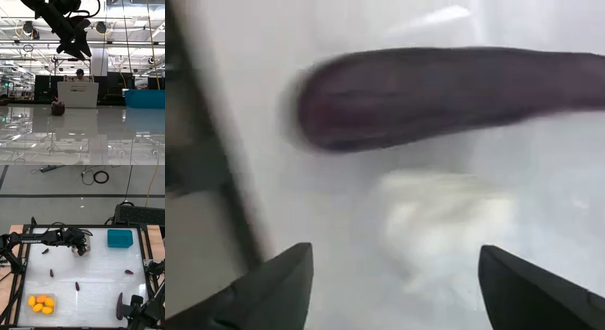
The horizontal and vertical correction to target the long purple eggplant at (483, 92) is 3.7 cm to the right and 4.6 cm up.
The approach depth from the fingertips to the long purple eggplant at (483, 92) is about 5.0 cm.
